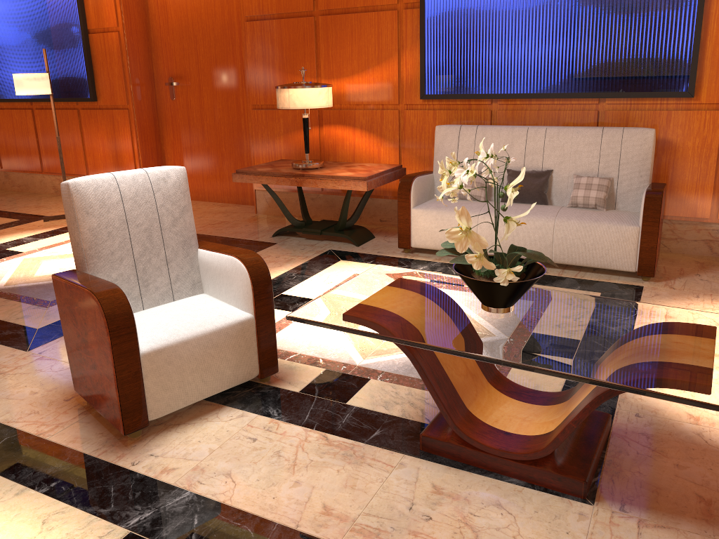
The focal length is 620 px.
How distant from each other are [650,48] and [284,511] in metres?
3.88

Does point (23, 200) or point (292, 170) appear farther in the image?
point (23, 200)

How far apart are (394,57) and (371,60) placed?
0.22 m

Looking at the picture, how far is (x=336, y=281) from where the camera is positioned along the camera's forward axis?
4.20m

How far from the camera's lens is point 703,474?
2.12 metres

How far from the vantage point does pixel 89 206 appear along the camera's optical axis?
2590 mm

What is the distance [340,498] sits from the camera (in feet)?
6.75

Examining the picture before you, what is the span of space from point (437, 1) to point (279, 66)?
63.7 inches

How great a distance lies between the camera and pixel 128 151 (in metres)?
6.88

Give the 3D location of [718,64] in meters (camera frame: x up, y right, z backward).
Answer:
(1.20, 2.40, -4.16)

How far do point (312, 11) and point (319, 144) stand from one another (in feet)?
3.79

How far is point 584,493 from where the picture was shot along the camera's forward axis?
202 cm

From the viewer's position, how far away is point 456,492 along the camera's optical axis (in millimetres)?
2071

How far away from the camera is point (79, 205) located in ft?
8.44

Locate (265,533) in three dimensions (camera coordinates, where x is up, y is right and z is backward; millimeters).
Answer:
(-888, -288, -1909)

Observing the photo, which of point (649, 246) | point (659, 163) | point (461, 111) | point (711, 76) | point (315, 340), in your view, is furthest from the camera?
point (461, 111)

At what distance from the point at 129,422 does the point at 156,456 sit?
18 cm

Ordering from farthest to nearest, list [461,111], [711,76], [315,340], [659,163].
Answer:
[461,111] > [659,163] > [711,76] > [315,340]

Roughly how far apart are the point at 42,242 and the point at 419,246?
130 inches

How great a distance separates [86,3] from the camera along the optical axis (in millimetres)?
6617

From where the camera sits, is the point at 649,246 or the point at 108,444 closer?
the point at 108,444

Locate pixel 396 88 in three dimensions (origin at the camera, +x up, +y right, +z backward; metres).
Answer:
(1.32, 0.31, -5.25)
